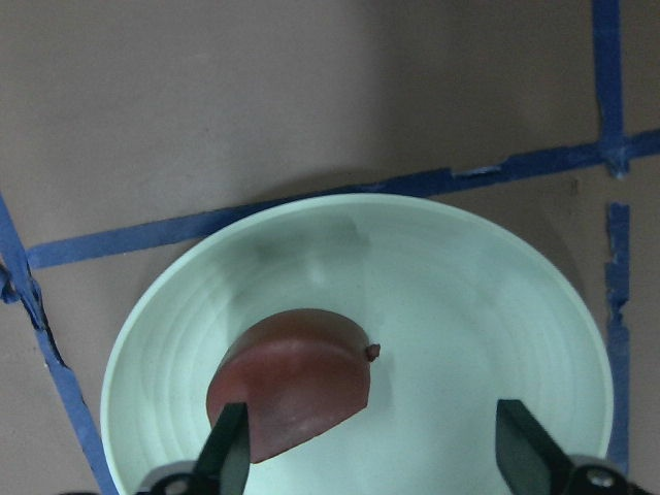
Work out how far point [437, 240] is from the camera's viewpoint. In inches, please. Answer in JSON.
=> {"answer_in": 7.0}
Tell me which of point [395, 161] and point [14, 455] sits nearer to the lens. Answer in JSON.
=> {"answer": "point [395, 161]"}
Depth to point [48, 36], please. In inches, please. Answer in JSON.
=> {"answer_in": 6.6}
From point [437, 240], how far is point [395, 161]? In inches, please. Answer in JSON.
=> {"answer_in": 1.4}
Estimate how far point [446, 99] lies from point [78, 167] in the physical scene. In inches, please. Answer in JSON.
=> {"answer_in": 5.6}
